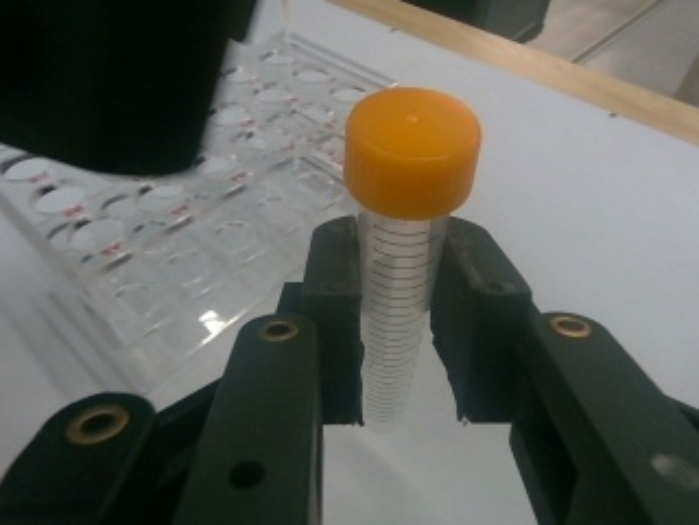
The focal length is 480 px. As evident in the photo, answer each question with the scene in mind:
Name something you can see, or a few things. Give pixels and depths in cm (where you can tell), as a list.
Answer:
- orange cap [413, 149]: 6.0 cm
- clear plastic well plate [138, 252]

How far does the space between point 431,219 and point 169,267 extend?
0.13 meters

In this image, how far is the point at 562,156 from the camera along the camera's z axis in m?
0.30

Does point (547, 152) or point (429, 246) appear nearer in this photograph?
point (429, 246)

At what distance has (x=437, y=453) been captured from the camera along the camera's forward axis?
0.18m

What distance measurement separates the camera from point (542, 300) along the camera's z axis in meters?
0.22

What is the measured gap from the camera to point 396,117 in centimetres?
6.4

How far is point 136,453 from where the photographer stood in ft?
0.17

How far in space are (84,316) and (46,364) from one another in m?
0.03

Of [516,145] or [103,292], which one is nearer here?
[103,292]

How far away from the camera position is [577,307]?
0.724ft

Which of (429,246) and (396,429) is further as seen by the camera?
(396,429)

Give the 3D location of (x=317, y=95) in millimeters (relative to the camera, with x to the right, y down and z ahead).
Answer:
(-14, -74, 209)

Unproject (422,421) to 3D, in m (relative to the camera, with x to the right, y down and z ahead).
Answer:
(0.029, 0.062, 0.184)

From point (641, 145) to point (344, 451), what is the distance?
0.28 meters

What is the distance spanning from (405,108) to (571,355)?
0.04m

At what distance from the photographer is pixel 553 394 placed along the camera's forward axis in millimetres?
65

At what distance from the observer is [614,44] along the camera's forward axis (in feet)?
6.54
